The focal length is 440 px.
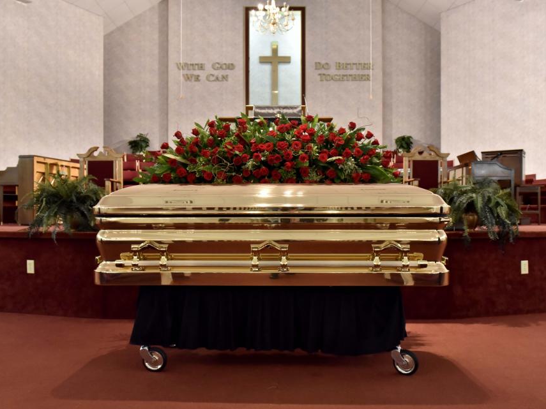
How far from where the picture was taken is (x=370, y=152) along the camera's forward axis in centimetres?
244

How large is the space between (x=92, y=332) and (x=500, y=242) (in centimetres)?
298

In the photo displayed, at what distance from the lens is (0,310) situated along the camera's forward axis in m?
3.48

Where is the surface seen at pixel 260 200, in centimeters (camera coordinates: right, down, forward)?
(-5, -2, 193)

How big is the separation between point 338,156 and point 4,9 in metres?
8.18

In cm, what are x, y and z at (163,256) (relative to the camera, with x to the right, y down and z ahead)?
(-49, 23, 193)

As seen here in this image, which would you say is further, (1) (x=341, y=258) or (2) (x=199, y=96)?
(2) (x=199, y=96)

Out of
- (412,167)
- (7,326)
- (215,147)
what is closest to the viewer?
(215,147)

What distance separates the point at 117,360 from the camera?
2.38 meters

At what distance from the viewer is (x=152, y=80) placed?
433 inches

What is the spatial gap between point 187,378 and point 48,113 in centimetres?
827

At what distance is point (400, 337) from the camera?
210cm

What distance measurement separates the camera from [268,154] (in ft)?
7.59

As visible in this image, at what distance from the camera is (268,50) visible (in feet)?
35.9

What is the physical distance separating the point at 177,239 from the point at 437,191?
2.24 metres

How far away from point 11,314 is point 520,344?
364 cm

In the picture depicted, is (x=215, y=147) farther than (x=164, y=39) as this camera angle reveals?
No

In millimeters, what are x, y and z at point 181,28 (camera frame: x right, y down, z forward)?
(-2266, -4373, 10822)

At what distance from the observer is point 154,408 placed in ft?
5.88

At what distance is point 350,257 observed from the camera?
1918 mm

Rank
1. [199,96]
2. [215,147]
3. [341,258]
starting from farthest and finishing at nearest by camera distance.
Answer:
[199,96], [215,147], [341,258]

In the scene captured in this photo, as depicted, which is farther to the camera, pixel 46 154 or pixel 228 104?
pixel 228 104

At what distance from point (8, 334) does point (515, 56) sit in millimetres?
9605
